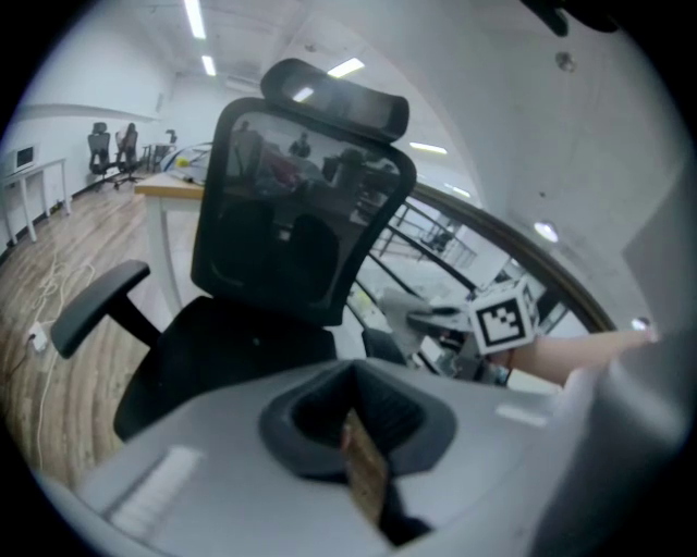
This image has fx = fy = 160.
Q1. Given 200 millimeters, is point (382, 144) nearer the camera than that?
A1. No

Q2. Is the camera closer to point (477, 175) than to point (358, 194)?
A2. No

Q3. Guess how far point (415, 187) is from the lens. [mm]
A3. 594 millimeters from the camera.

